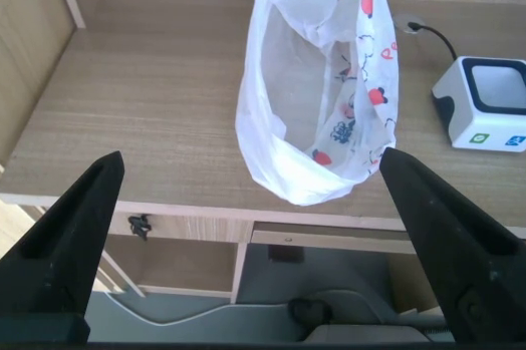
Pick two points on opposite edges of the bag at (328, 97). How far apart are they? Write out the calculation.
Real span ≈ 20.5 cm
Endpoints: (238, 97), (398, 97)
Apparent span = 398 − 238 = 160 px
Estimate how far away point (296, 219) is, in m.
0.400
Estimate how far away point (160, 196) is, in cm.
40.0
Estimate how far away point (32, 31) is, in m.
0.474
